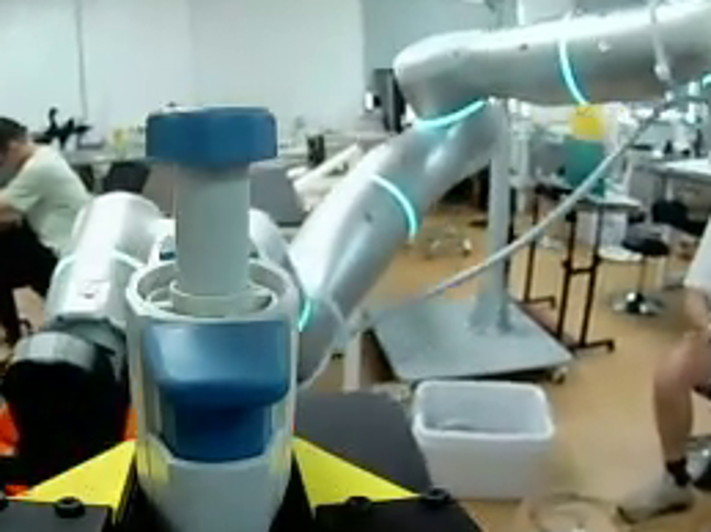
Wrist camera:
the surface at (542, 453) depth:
1596 millimeters
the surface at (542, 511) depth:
1647 millimeters
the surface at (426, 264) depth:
3986 millimeters
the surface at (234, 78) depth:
5070 millimeters
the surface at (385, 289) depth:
3504 millimeters
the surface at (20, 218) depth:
2234 millimeters
